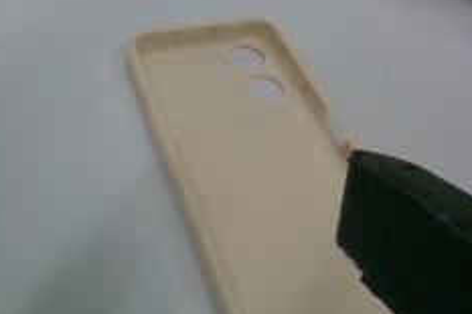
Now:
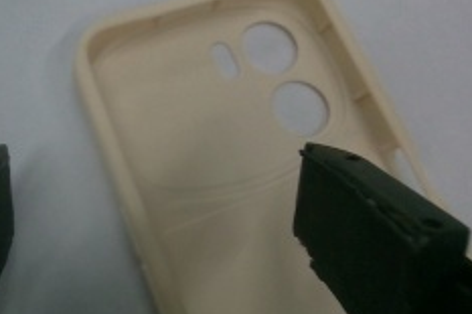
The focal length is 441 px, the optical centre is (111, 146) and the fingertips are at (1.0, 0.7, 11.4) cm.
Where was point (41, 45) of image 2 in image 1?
[109, 44]
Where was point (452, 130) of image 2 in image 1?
[368, 109]
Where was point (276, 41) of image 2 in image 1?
[251, 56]
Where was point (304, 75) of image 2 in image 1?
[269, 74]
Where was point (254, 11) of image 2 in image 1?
[237, 39]
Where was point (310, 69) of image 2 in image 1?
[273, 71]
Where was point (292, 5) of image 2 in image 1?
[262, 37]
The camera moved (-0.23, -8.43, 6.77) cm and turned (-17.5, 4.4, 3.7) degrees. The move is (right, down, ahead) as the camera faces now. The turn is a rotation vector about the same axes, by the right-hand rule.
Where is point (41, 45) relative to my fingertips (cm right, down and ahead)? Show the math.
Same point in image 1: (109, 44)
Lens distortion: small
Corrected for the turn = (109, 44) rotated by (17.5, -4.4, -3.7) degrees = (60, -113)
Parallax in y = -113 - 45 = -158 px
Pixels from centre = -113 - 146 = -259 px
Depth = (focal length × move down - pixels from centre × move ahead) / parallax = (441 × (-8.43) - (-259) × 6.77) / (-158) = (-3717.63 - (-1753.43)) / (-158) = -1964.2 / (-158) = 12.4 cm
Right of the camera = (x - centre x) × depth / focal length = (41 - 111) × 12.4 / 441 = -2.0 cm
Down from the camera = (y - centre y) × depth / focal length = (45 - 146) × 12.4 / 441 = -2.8 cm
From the fingertips = (right, down, depth) - fingertips = (-2.0, -2.8, 12.4) - (1.0, 0.7, 11.4) = (-3.0, -3.5, 1.0) cm
Is that point where the fingertips would close? no
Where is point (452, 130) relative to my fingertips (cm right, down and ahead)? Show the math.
Same point in image 1: (368, 109)
Lens distortion: small
Corrected for the turn = (368, 109) rotated by (17.5, -4.4, -3.7) degrees = (335, -47)
Parallax in y = -47 - 130 = -177 px
Pixels from centre = -47 - 146 = -193 px
Depth = (focal length × move down - pixels from centre × move ahead) / parallax = (441 × (-8.43) - (-193) × 6.77) / (-177) = (-3717.63 - (-1306.61)) / (-177) = -2411.02 / (-177) = 13.6 cm
Right of the camera = (x - centre x) × depth / focal length = (452 - 111) × 13.6 / 441 = 10.5 cm
Down from the camera = (y - centre y) × depth / focal length = (130 - 146) × 13.6 / 441 = -0.5 cm
From the fingertips = (right, down, depth) - fingertips = (10.5, -0.5, 13.6) - (1.0, 0.7, 11.4) = (9.5, -1.2, 2.2) cm
Is that point where the fingertips would close? no
